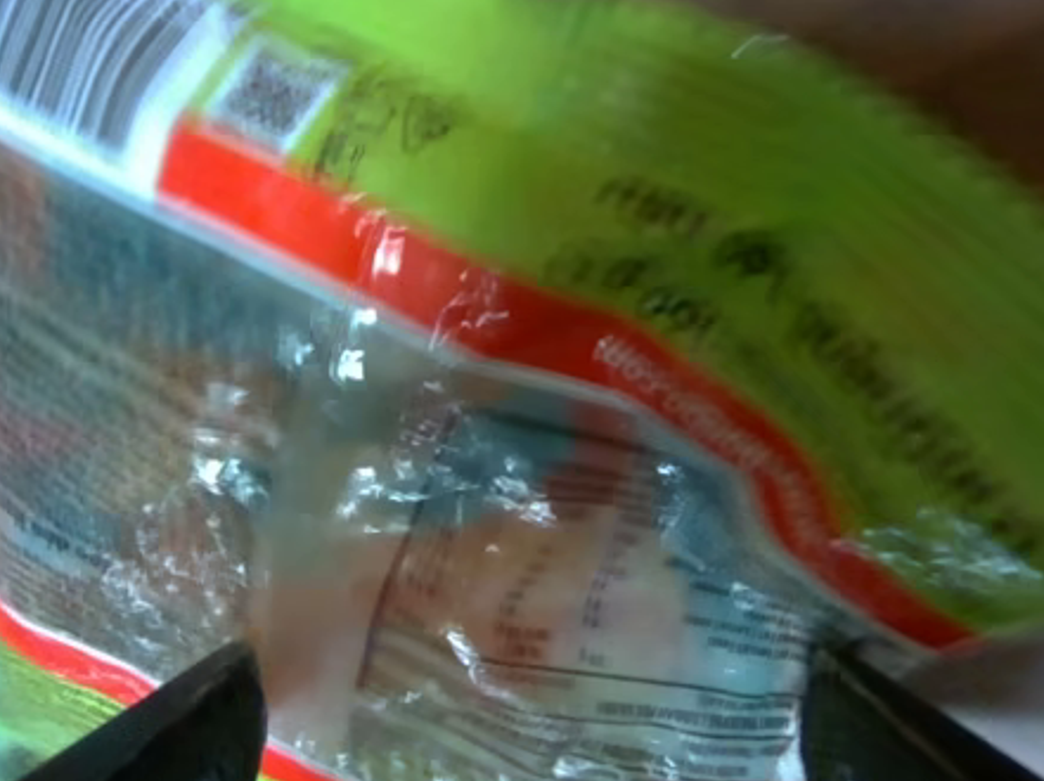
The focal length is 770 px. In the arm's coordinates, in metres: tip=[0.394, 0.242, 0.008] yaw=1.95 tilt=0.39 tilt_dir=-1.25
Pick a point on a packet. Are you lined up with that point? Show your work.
Packet: at (555, 377)
Spot straight below the gripper: (539, 670)
Error right in the image ≈ 0.001 m
Error up in the image ≈ 0.040 m
Image right, in the arm's axes = (cos(yaw), sin(yaw)) = (cos(1.95), sin(1.95)) = (-0.370, 0.929)
Image up, in the arm's axes = (-sin(yaw), cos(yaw)) = (-0.929, -0.370)
Move = error right × image right + error up × image up = 0.001 × (-0.370, 0.929) + 0.040 × (-0.929, -0.370) = (-0.038, -0.014) m
New position = tip + move = (0.394, 0.242) + (-0.038, -0.014) = (0.356, 0.228) m
Length of the move = √((-0.038)² + (-0.014)²) = 0.040 m
Lined up (within 0.02 m)? 0.040 ≥ 0.02, so no
